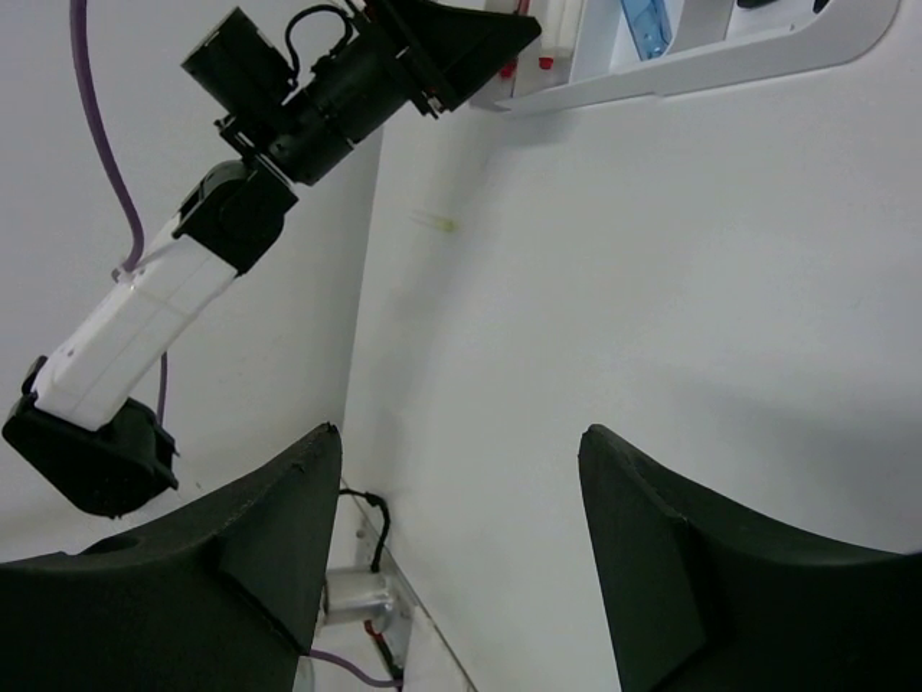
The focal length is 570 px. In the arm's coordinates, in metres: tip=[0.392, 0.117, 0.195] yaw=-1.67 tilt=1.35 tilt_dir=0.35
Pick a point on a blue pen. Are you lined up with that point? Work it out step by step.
Blue pen: pixel (649, 32)
Going straight down, the gripper lands at: (878, 448)
Offset right in the picture ≈ -0.085 m
Offset up in the picture ≈ 0.273 m
Picture right, in the arm's axes = (cos(yaw), sin(yaw)) = (cos(-1.67), sin(-1.67)) = (-0.099, -0.995)
Picture up, in the arm's axes = (-sin(yaw), cos(yaw)) = (0.995, -0.099)
Move = offset right * picture right + offset up * picture up = -0.085 * (-0.099, -0.995) + 0.273 * (0.995, -0.099) = (0.280, 0.058) m
Target = tip + move = (0.392, 0.117) + (0.280, 0.058) = (0.672, 0.175) m
Distance to move = sqrt(0.280^2 + 0.058^2) = 0.286 m
Lined up (within 0.02 m)? 0.286 >= 0.02, so no
